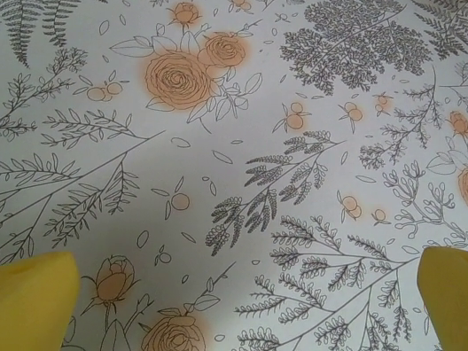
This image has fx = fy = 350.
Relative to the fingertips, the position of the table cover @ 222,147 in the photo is higher.
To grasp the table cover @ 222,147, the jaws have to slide left.
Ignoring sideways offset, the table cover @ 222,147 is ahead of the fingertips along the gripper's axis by 10.6 centimetres.
